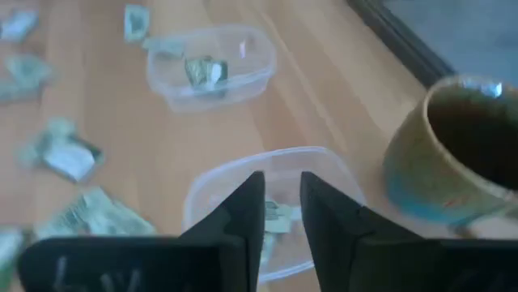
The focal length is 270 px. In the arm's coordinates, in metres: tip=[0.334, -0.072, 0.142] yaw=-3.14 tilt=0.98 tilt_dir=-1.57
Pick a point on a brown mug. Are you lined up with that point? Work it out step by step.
Brown mug: pixel (450, 163)
Going straight down, the gripper lands at: (271, 265)
Offset right in the picture ≈ 0.112 m
Offset up in the picture ≈ 0.041 m
Picture right, in the arm's axes = (cos(yaw), sin(yaw)) = (cos(-3.14), sin(-3.14)) = (-1.000, -0.002)
Picture up, in the arm's axes = (-sin(yaw), cos(yaw)) = (0.002, -1.000)
Move = offset right · picture right + offset up · picture up = 0.112 · (-1.000, -0.002) + 0.041 · (0.002, -1.000) = (-0.112, -0.041) m
Target = tip + move = (0.334, -0.072) + (-0.112, -0.041) = (0.222, -0.113) m
Distance to move = √((-0.112)² + (-0.041)²) = 0.119 m
Lined up (within 0.02 m)? 0.119 ≥ 0.02, so no
